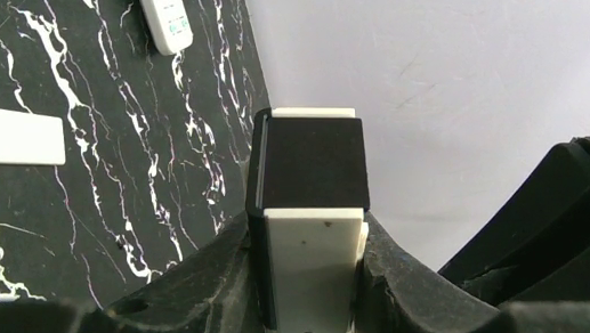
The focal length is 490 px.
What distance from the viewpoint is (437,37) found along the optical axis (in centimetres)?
69.3

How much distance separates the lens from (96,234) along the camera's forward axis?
1.064 feet

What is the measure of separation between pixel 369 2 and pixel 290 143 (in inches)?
25.55

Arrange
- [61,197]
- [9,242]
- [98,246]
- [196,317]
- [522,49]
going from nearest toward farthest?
[196,317] < [9,242] < [61,197] < [98,246] < [522,49]

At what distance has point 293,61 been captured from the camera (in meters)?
0.757

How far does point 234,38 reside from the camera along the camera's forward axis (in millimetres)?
613

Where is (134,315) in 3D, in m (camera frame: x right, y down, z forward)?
(-0.023, 0.021, 0.071)

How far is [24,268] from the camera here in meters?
0.267

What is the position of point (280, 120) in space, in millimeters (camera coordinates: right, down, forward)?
(-3, -10, 106)

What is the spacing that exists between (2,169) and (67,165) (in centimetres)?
4.7

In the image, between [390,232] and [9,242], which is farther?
[390,232]

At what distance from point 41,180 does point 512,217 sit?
0.249 metres

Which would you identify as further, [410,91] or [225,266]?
[410,91]

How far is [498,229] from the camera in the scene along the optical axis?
0.629ft

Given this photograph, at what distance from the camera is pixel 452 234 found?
79.6cm

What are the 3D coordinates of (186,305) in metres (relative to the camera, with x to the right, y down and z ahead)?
(-0.017, 0.021, 0.078)

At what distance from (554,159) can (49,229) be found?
26.3cm

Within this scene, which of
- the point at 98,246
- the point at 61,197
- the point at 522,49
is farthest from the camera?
the point at 522,49

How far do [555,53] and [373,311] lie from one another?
0.701 m

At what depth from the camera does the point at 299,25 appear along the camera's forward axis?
2.411ft

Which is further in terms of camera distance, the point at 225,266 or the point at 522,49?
the point at 522,49

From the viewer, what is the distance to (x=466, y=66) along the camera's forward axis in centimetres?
69.8

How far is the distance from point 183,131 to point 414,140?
41.5 centimetres
